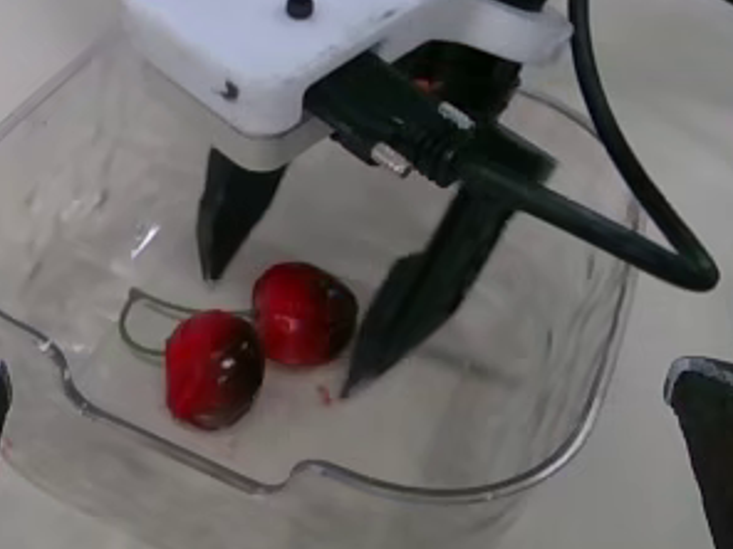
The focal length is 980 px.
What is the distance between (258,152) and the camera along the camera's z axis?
7.96 inches

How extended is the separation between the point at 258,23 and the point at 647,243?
90 millimetres

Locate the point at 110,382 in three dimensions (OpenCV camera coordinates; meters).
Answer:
(-0.073, 0.031, 0.274)

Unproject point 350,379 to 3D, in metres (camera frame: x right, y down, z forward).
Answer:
(-0.005, 0.031, 0.285)

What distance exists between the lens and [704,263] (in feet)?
0.728

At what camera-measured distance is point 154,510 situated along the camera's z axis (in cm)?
24.2

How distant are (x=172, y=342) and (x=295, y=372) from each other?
0.040 metres

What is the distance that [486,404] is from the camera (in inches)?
11.45

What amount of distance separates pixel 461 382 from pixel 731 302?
0.108 m

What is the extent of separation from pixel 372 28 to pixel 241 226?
10.4 centimetres

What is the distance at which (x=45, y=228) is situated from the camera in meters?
0.304

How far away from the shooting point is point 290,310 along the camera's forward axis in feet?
0.908

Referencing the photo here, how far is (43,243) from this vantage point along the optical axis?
11.94 inches

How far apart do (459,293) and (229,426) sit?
0.073 metres

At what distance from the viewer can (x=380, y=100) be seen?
0.634ft

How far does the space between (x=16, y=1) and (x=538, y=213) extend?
0.301 meters

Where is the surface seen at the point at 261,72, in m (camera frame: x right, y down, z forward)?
(-0.020, -0.038, 0.186)

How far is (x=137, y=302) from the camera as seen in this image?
0.296 m
